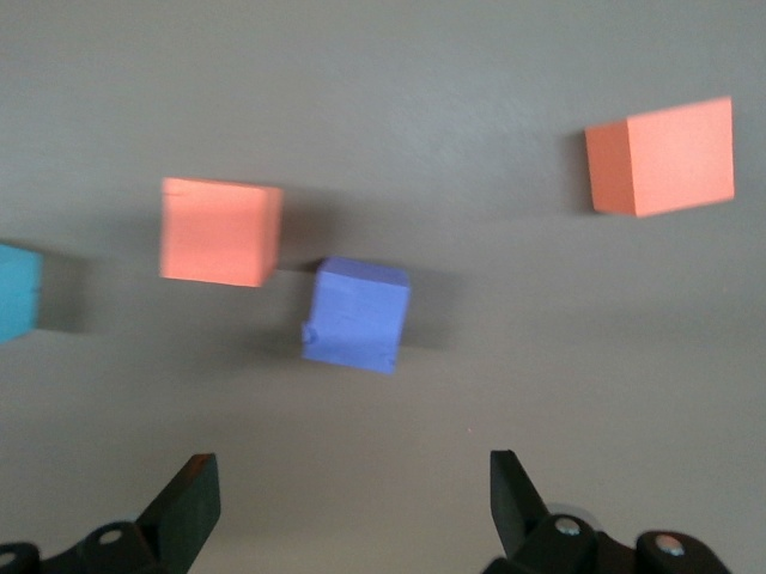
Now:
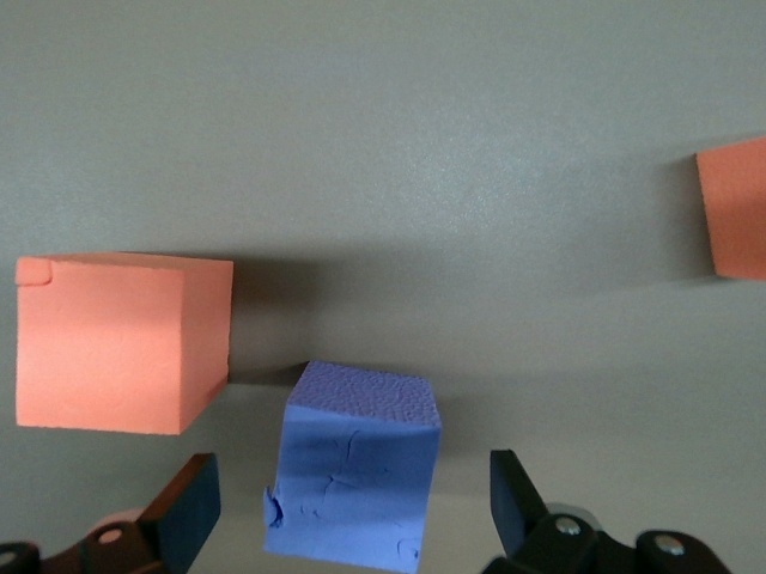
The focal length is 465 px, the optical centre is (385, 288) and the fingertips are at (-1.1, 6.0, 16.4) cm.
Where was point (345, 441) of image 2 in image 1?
[354, 294]
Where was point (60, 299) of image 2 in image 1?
[189, 204]
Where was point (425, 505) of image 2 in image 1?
[398, 335]
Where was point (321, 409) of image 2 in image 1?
[341, 275]
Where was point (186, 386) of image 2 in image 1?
[260, 259]
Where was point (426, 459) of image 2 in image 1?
[401, 306]
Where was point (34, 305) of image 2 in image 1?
[172, 206]
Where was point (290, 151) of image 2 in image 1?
[322, 117]
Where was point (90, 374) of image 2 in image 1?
[206, 249]
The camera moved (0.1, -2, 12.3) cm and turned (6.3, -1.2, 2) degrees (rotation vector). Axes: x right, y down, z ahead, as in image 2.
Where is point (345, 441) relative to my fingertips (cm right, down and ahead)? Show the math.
In image 1: (354, 294)
Lens distortion: small
Without the rotation = (354, 294) rotated by (-6.3, 1.2, -2) degrees = (365, 346)
Disparity in y = 346 − 441 = -95 px
Pixels from centre = 346 − 288 = 58 px
Depth = (focal length × move down − pixels from centre × move ahead) / disparity = (465 × (-2) − 58 × 12.3) / (-95) = (-930 − 713.4) / (-95) = -1643.4 / (-95) = 17.3 cm
Right of the camera = (x − centre x) × depth / focal length = (345 − 385) × 17.3 / 465 = -1.5 cm
Down from the camera = (y − centre y) × depth / focal length = (441 − 288) × 17.3 / 465 = 5.7 cm
Offset = (right, down, depth) − fingertips = (-1.5, 5.7, 17.3) − (-1.1, 6.0, 16.4) = (-0.4, -0.3, 0.9) cm
Between the fingers? maybe
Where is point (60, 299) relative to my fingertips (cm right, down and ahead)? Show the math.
In image 1: (189, 204)
Lens distortion: small
Without the rotation = (189, 204) rotated by (-6.3, 1.2, -2) degrees = (201, 263)
Disparity in x = 201 − 60 = 141 px
Pixels from centre = 201 − 385 = -184 px
Depth = (focal length × move right − pixels from centre × move ahead) / disparity = (465 × 0.1 − (-184) × 12.3) / 141 = (46.5 − (-2263.2)) / 141 = 2309.7 / 141 = 16.4 cm
Right of the camera = (x − centre x) × depth / focal length = (60 − 385) × 16.4 / 465 = -11.5 cm
Down from the camera = (y − centre y) × depth / focal length = (299 − 288) × 16.4 / 465 = 0.4 cm
Offset = (right, down, depth) − fingertips = (-11.5, 0.4, 16.4) − (-1.1, 6.0, 16.4) = (-10.4, -5.6, 0.0) cm
Between the fingers? no
